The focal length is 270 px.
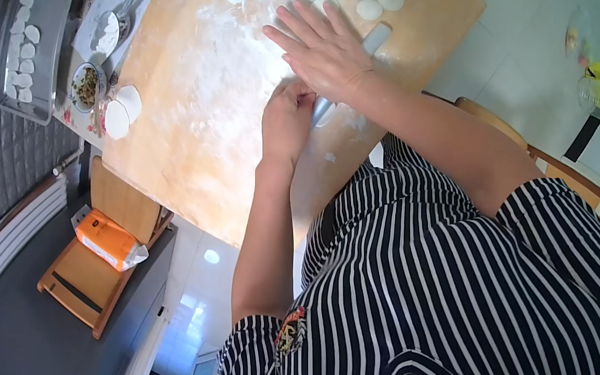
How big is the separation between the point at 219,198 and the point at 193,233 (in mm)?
1299

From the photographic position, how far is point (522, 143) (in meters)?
0.712

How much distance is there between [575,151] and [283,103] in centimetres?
185.9

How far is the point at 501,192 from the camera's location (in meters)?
0.188

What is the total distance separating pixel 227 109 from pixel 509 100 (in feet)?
4.519

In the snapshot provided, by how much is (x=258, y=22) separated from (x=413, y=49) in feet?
0.836

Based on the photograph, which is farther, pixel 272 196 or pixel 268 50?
pixel 268 50

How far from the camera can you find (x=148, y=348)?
5.483 ft

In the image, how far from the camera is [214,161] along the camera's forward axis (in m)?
0.493

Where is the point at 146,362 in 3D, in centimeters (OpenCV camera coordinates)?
(-134.8, 139.1, 158.6)

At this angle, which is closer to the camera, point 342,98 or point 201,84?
point 342,98

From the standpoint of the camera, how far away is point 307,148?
0.468m

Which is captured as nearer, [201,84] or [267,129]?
[267,129]

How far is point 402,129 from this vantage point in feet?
1.008

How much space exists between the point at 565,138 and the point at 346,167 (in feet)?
5.448

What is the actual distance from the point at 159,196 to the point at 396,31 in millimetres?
575

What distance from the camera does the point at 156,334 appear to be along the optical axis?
6.049 feet

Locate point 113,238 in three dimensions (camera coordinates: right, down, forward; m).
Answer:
(-0.887, 0.211, 1.009)

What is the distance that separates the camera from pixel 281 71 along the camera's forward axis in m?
0.407

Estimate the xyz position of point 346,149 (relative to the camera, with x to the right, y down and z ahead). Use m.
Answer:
(0.079, -0.067, 0.458)

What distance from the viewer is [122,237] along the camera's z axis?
1045 mm
